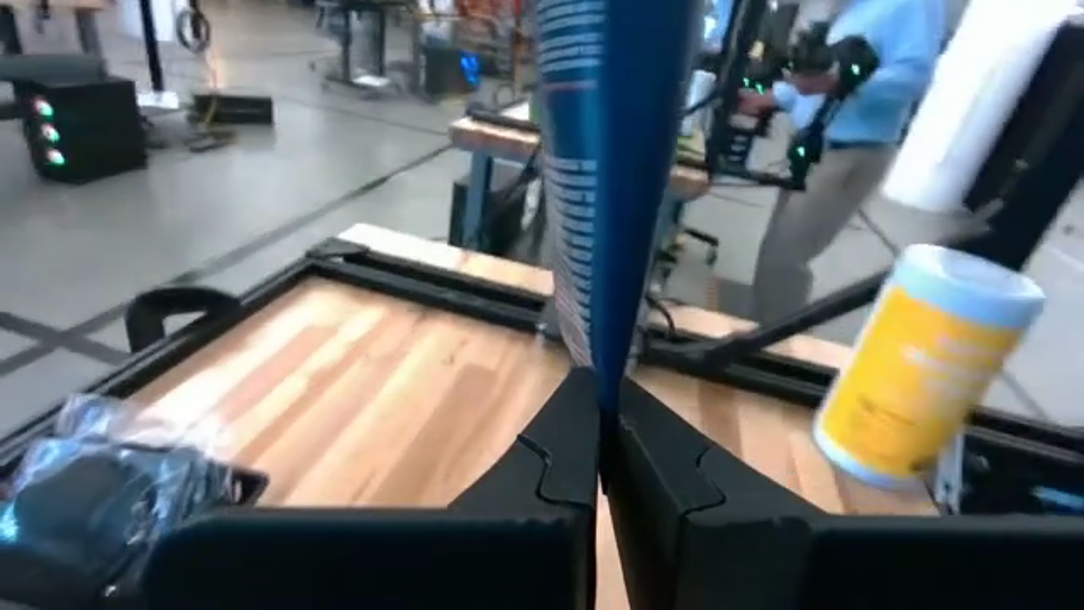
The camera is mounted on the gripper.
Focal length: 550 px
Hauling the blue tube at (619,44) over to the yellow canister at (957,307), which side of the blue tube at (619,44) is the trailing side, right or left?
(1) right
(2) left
2
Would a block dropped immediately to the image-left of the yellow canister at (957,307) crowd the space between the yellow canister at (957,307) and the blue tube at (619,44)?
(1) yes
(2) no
1
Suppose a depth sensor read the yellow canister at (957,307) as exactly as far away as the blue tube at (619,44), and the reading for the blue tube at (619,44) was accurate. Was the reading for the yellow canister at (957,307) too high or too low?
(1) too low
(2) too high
1
